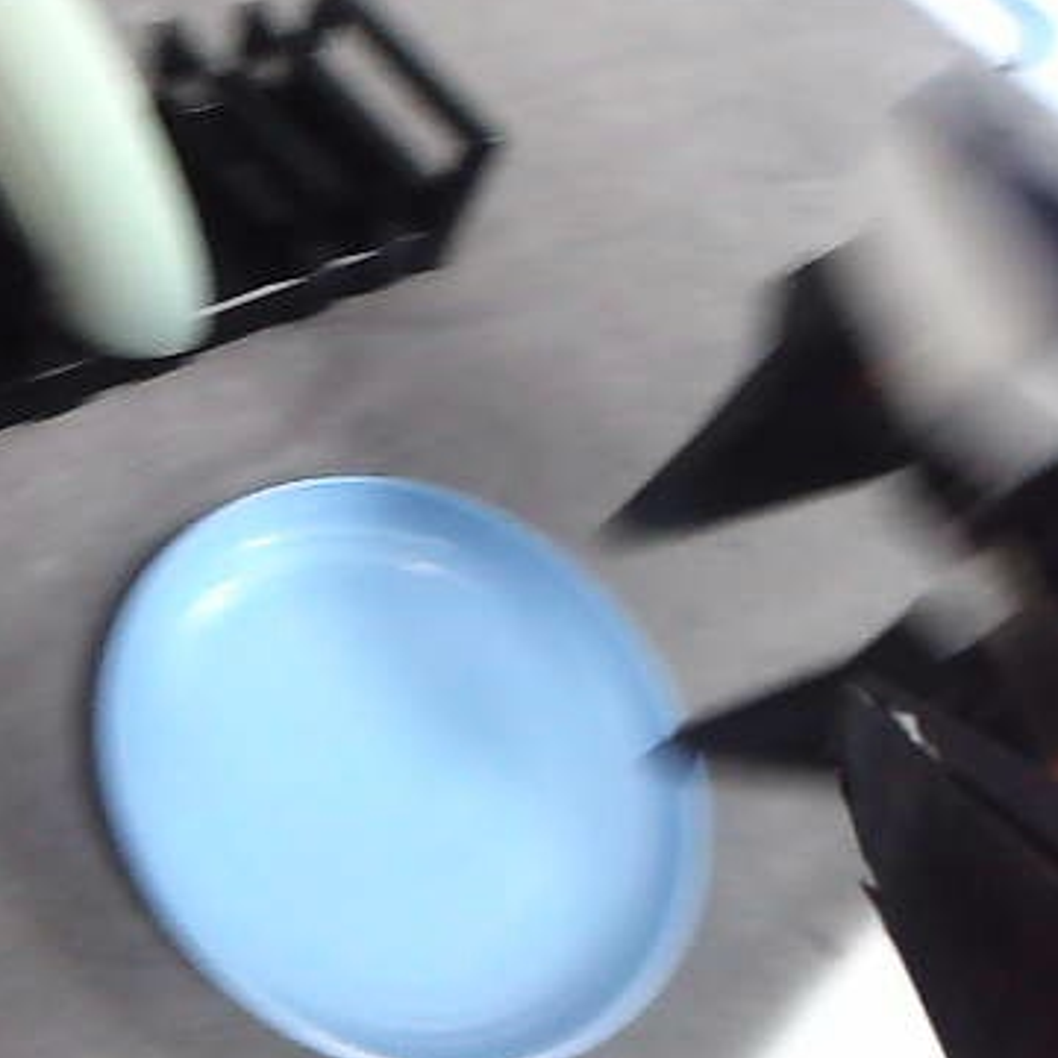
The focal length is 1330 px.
1. What is the depth value of the blue plate? Tell me briefly.
433mm.
2. How much is the width of the blue plate? Tell me briefly.
It measures about 200mm.
